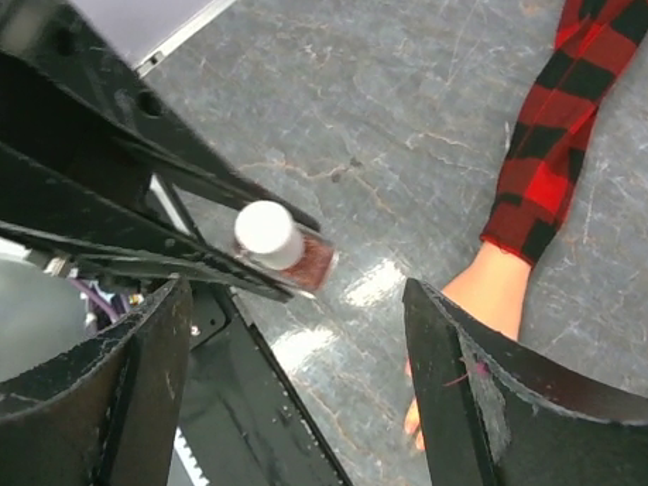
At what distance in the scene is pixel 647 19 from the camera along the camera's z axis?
1.687 ft

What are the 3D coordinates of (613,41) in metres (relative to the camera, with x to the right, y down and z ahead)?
(0.270, -0.188, 0.512)

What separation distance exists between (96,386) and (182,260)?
0.347 ft

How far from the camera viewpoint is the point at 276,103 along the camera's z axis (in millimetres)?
636

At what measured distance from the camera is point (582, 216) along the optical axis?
0.527m

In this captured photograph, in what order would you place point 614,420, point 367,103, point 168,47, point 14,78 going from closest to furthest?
point 614,420 → point 14,78 → point 367,103 → point 168,47

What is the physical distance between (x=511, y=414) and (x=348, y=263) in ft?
1.629

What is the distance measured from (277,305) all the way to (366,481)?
0.610ft

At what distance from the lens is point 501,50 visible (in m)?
0.584

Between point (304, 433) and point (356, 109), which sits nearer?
point (304, 433)

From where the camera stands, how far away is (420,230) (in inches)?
22.08

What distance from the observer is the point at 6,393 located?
0.252ft

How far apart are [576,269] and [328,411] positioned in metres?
0.268

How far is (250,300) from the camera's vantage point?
23.13 inches

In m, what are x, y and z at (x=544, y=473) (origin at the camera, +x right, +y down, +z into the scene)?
(0.025, 0.026, 0.065)

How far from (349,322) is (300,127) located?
0.225 meters

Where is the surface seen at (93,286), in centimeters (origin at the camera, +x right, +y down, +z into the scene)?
(-26.7, 5.0, 63.3)

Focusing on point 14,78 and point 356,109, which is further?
point 356,109

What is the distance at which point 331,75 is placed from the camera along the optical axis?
24.71 inches

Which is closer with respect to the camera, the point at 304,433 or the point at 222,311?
the point at 304,433

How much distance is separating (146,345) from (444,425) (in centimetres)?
6.0

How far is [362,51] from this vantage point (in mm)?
625

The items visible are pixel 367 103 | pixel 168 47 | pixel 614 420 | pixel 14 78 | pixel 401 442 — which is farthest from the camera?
pixel 168 47
